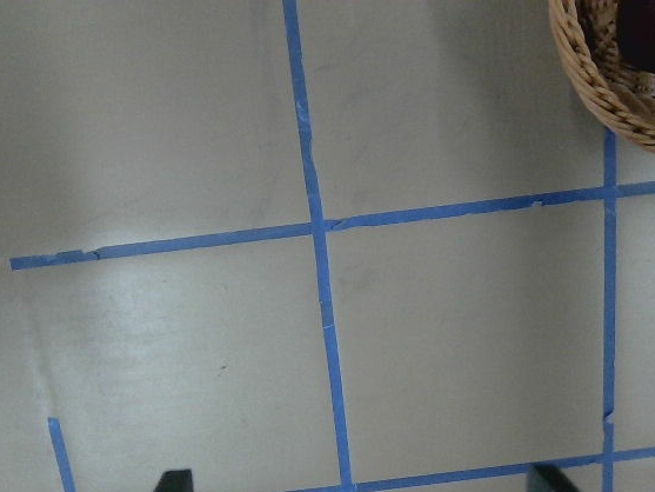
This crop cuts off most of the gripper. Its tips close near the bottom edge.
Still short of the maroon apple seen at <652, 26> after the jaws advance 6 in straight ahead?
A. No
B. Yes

B

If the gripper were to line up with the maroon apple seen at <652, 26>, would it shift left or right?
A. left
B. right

B

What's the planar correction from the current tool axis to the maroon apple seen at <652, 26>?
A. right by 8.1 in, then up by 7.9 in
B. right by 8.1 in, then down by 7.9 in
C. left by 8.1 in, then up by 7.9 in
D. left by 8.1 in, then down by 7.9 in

A

